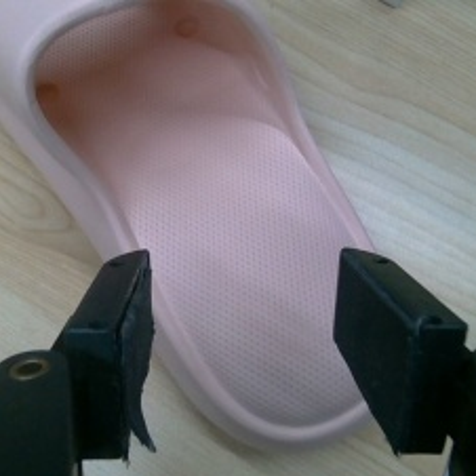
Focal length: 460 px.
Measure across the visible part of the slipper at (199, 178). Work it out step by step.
True size: about 8.9 cm
Opposite edges: (98, 247), (298, 111)
Size in the image = sqrt((298 - 98)^2 + (247 - 111)^2) = 242 px
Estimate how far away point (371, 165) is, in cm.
20.1
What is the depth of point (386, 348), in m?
0.080
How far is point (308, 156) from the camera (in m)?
0.169
